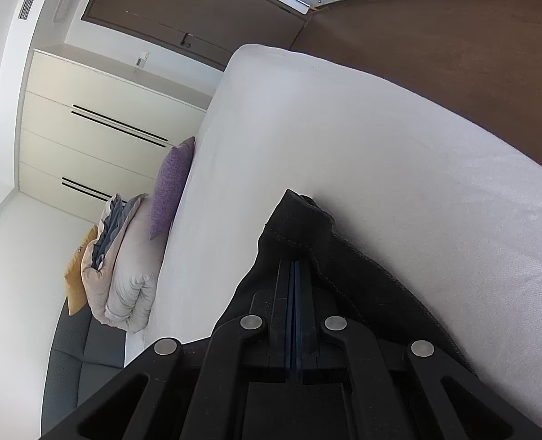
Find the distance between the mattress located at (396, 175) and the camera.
About 0.13 meters
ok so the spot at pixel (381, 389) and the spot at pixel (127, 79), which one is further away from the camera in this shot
The spot at pixel (127, 79)
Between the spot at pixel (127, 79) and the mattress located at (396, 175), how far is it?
About 2.69 meters
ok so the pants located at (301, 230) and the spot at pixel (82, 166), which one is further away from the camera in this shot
The spot at pixel (82, 166)
